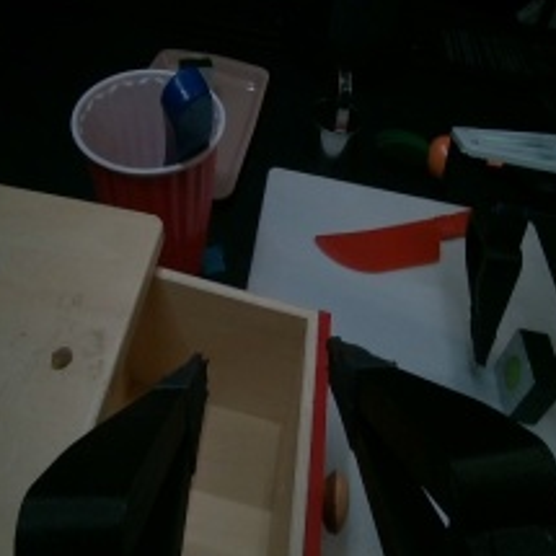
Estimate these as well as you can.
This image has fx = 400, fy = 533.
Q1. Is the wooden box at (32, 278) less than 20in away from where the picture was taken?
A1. Yes.

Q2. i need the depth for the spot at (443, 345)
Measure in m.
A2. Approximately 0.31m.

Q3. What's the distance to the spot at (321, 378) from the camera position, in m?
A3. The spot at (321, 378) sits about 0.18m away.

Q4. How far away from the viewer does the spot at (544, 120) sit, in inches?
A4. The spot at (544, 120) sits about 20in away.

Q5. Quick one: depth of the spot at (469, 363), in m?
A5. Approximately 0.30m.

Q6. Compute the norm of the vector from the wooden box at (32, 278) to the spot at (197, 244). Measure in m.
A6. Somewhere around 0.12m.

